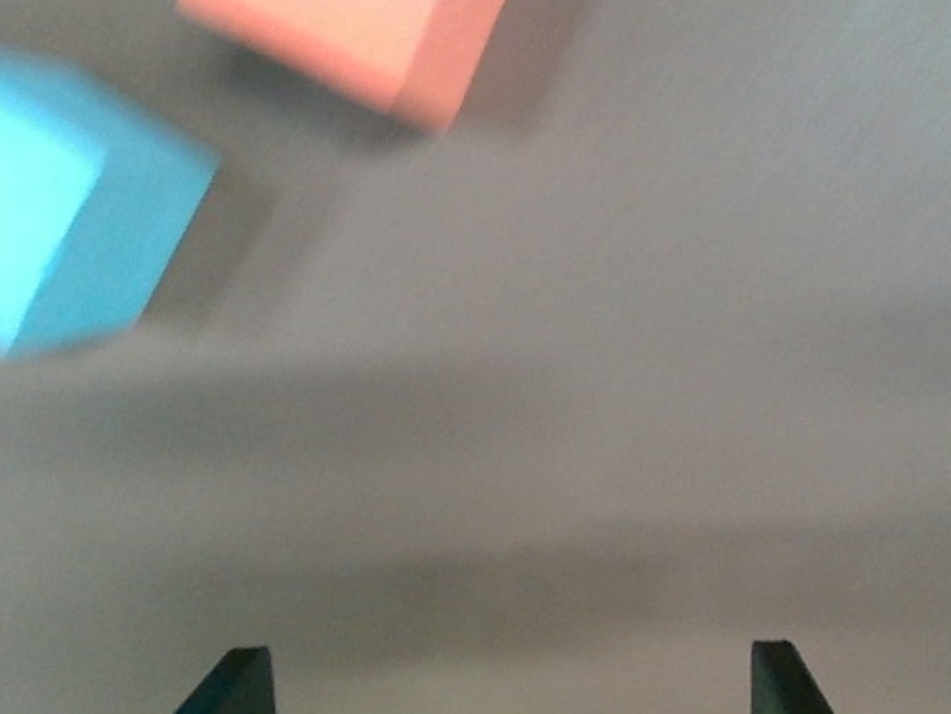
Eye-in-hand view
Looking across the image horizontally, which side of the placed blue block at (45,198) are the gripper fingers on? right
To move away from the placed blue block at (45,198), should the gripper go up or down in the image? down
